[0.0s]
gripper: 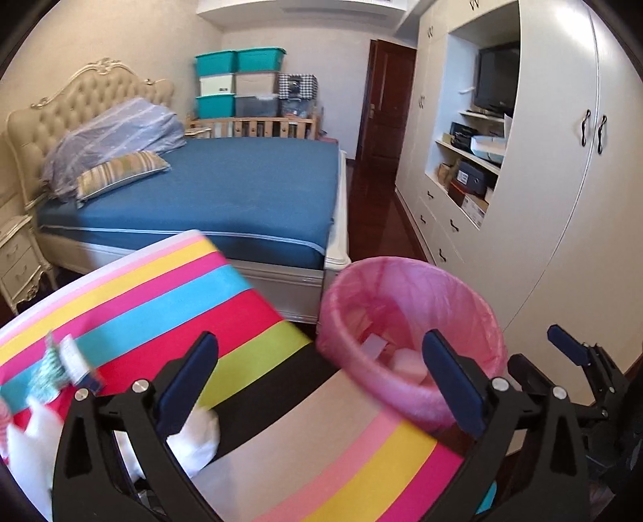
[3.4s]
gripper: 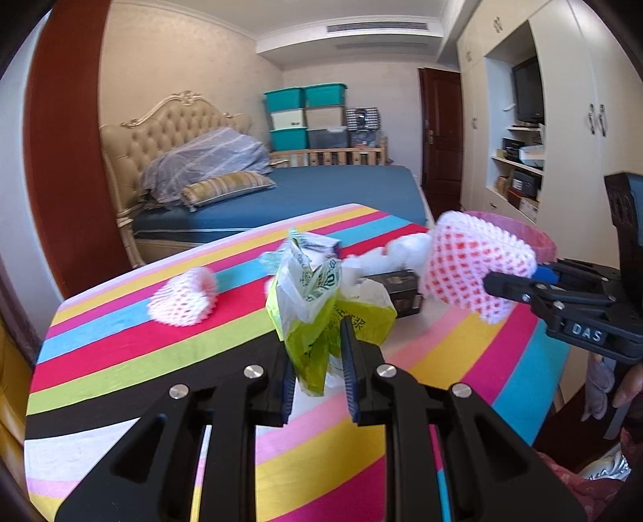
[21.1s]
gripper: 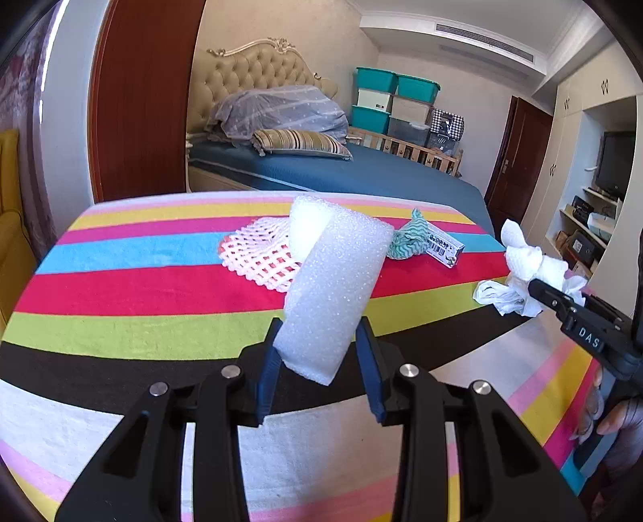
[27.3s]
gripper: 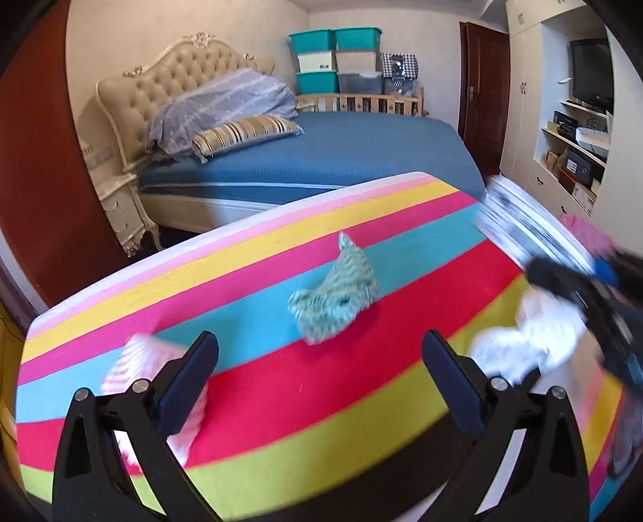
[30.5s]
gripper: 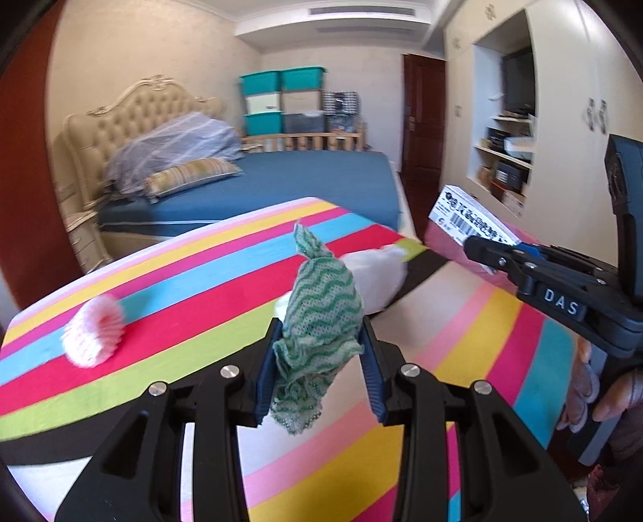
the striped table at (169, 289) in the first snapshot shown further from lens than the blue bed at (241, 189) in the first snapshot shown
no

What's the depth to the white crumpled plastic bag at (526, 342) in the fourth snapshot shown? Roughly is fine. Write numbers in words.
one hundred thirty-five millimetres

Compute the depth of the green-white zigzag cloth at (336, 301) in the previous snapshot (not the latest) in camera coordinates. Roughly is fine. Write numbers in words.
one hundred eighty-one millimetres

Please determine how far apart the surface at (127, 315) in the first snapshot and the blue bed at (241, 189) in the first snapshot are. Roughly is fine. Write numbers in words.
seven hundred seventy-four millimetres

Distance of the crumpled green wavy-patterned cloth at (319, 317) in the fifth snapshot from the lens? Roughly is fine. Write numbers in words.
ninety-seven millimetres

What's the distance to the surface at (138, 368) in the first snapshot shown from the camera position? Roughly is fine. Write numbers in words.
one hundred ninety-two millimetres

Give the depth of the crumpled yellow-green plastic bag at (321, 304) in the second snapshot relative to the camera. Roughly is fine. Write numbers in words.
ninety-eight millimetres

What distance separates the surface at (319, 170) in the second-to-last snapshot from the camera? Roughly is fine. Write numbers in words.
eight hundred forty-seven millimetres

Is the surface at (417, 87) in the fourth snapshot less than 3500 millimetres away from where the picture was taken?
yes

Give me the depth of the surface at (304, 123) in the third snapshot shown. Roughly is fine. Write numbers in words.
one thousand six hundred eighty-six millimetres

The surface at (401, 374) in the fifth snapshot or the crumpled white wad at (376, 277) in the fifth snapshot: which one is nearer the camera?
the surface at (401, 374) in the fifth snapshot

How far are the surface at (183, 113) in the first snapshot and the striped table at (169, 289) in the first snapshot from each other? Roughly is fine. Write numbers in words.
three thousand three hundred five millimetres

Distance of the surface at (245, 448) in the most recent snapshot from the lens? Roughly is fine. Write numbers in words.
one hundred thirty-five millimetres

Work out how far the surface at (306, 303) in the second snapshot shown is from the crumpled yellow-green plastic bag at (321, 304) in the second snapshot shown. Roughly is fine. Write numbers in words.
six millimetres

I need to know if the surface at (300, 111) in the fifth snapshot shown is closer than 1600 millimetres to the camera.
no

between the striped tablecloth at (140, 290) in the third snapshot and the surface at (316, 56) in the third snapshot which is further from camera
the surface at (316, 56) in the third snapshot

